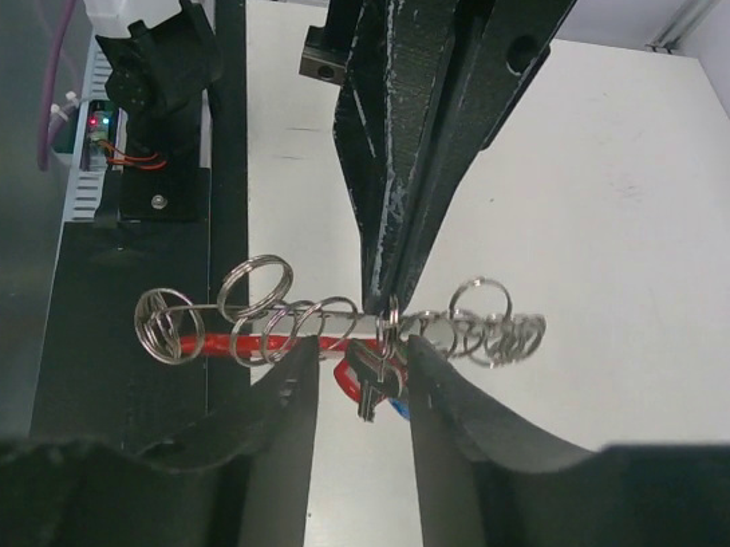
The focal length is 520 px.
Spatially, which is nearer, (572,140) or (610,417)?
(610,417)

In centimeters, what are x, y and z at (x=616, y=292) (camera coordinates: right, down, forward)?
(27.9, 2.2, 57.5)

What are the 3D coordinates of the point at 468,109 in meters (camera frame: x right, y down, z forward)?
(0.028, -0.044, 0.141)

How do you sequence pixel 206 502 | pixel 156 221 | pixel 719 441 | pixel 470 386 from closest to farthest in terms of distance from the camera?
1. pixel 206 502
2. pixel 470 386
3. pixel 156 221
4. pixel 719 441

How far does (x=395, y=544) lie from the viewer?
1.335ft

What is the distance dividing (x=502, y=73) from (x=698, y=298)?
584mm

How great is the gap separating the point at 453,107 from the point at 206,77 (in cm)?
35.4

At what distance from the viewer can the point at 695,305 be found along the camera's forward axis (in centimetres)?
59.4

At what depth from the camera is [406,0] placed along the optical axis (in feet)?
0.42

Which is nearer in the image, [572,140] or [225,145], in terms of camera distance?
[225,145]

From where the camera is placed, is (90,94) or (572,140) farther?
(572,140)

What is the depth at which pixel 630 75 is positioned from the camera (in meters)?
0.76

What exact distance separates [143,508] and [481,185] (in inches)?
23.24

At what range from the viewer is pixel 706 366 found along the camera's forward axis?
21.95 inches

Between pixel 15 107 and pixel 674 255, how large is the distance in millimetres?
733

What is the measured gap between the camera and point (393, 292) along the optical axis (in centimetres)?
15.8

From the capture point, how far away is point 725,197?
689 mm

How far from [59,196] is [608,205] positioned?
596mm

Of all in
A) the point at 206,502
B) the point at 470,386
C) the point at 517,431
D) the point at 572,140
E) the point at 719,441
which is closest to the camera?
the point at 206,502

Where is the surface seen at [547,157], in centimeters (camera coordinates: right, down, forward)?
(22.4, -14.2, 64.5)

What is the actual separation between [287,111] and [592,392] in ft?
1.43

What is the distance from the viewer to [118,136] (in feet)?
1.70

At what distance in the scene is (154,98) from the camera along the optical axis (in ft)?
1.40
